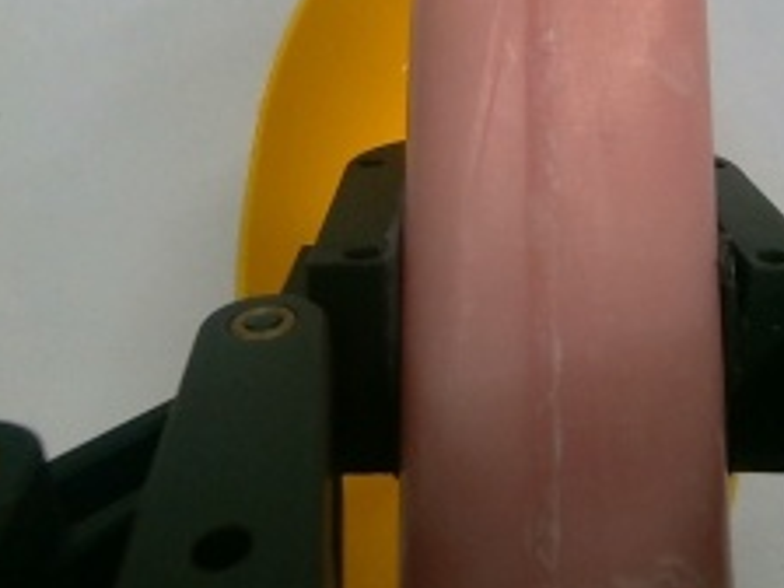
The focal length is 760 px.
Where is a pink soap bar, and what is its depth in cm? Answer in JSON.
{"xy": [565, 509], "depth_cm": 5.8}
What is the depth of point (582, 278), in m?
0.062
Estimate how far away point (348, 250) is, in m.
0.078
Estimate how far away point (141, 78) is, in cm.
17.2
